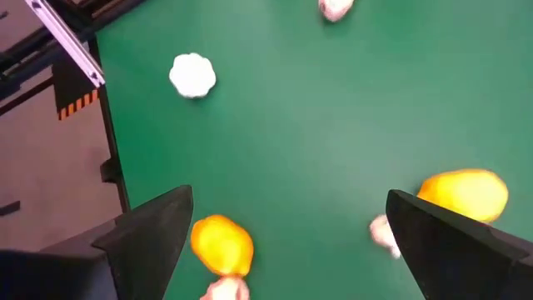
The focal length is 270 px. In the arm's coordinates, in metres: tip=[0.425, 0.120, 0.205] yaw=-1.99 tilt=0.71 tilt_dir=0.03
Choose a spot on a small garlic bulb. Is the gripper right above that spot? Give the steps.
Small garlic bulb: pixel (381, 234)
Where the gripper would land: (341, 216)
Gap right in the image ≈ 0.039 m
Gap up in the image ≈ -0.018 m
Image right, in the arm's axes = (cos(yaw), sin(yaw)) = (cos(-1.99), sin(-1.99)) = (-0.407, -0.913)
Image up, in the arm's axes = (-sin(yaw), cos(yaw)) = (0.913, -0.407)
Move = gap right × image right + gap up × image up = 0.039 × (-0.407, -0.913) + (-0.018) × (0.913, -0.407) = (-0.032, -0.028) m
Target = tip + move = (0.425, 0.120) + (-0.032, -0.028) = (0.393, 0.092) m
Distance to move = √((-0.032)² + (-0.028)²) = 0.043 m
Lined up (within 0.02 m)? 0.043 ≥ 0.02, so no
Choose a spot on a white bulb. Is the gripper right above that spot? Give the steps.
White bulb: pixel (193, 78)
Where the gripper would land: (341, 216)
Gap right in the image ≈ -0.172 m
Gap up in the image ≈ 0.174 m
Image right, in the arm's axes = (cos(yaw), sin(yaw)) = (cos(-1.99), sin(-1.99)) = (-0.407, -0.913)
Image up, in the arm's axes = (-sin(yaw), cos(yaw)) = (0.913, -0.407)
Move = gap right × image right + gap up × image up = -0.172 × (-0.407, -0.913) + 0.174 × (0.913, -0.407) = (0.229, 0.086) m
Target = tip + move = (0.425, 0.120) + (0.229, 0.086) = (0.654, 0.206) m
Distance to move = √(0.229² + 0.086²) = 0.245 m
Lined up (within 0.02 m)? 0.245 ≥ 0.02, so no
